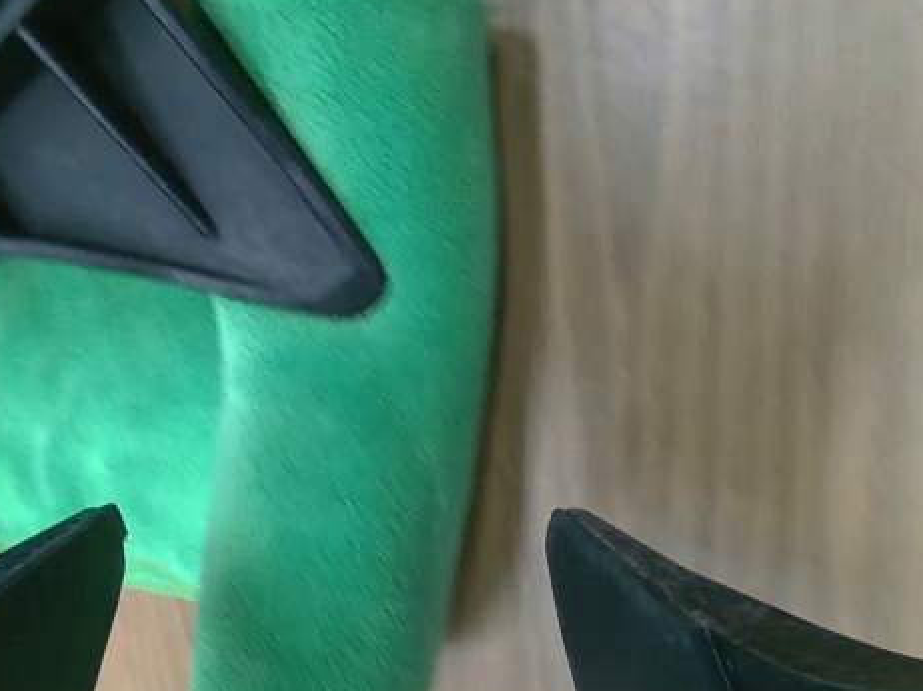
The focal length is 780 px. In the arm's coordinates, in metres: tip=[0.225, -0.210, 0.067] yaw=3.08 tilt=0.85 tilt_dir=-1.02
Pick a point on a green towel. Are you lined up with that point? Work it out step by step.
Green towel: pixel (282, 454)
Spot straight below the gripper: (347, 515)
Gap right in the image ~ -0.014 m
Gap up in the image ~ 0.010 m
Image right, in the arm's axes = (cos(yaw), sin(yaw)) = (cos(3.08), sin(3.08)) = (-0.998, 0.062)
Image up, in the arm's axes = (-sin(yaw), cos(yaw)) = (-0.062, -0.998)
Move = gap right * image right + gap up * image up = -0.014 * (-0.998, 0.062) + 0.010 * (-0.062, -0.998) = (0.013, -0.011) m
New position = tip + move = (0.225, -0.210) + (0.013, -0.011) = (0.238, -0.221) m
Length of the move = sqrt(0.013**2 + (-0.011)**2) = 0.017 m
Lined up (within 0.02 m)? 0.017 < 0.02, so yes
